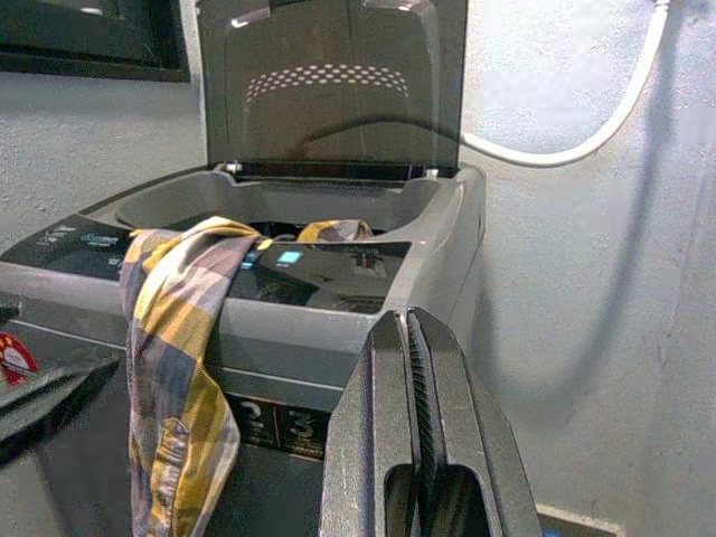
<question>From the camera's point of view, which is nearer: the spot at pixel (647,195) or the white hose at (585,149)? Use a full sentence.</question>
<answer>In the comparison between the spot at pixel (647,195) and the white hose at (585,149), the closer to the camera is the white hose at (585,149).</answer>
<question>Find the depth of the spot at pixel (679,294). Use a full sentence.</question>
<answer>Measured from the camera, the spot at pixel (679,294) is 69.8 centimetres away.</answer>
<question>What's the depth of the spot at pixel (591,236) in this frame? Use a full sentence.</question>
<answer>The distance between the lens and the spot at pixel (591,236) is 73.7 centimetres.</answer>
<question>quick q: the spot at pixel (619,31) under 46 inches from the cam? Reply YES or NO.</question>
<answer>YES</answer>
